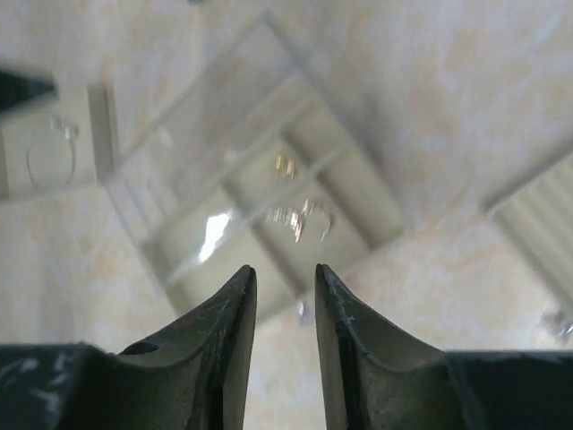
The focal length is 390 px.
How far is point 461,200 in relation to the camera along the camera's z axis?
1.159 ft

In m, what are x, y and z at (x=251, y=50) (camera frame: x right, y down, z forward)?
(-0.040, -0.186, 0.438)

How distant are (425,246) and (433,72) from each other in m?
0.17

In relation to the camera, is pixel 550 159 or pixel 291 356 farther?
pixel 291 356

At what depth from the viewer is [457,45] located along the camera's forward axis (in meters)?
0.35

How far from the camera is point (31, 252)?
601 mm

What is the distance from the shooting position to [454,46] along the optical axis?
35.3 centimetres

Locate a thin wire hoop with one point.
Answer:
[50, 163]

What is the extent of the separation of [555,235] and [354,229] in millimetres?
177

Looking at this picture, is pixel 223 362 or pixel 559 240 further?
pixel 559 240

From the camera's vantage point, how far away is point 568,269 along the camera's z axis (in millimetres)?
320

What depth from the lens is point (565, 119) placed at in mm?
319

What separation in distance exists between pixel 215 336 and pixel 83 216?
1.793 feet

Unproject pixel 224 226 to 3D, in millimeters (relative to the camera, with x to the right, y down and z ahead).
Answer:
(-58, 10, 362)

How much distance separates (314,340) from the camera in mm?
416

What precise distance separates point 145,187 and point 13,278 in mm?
308

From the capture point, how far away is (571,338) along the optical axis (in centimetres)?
32.0

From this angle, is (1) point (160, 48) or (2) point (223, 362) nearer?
(2) point (223, 362)
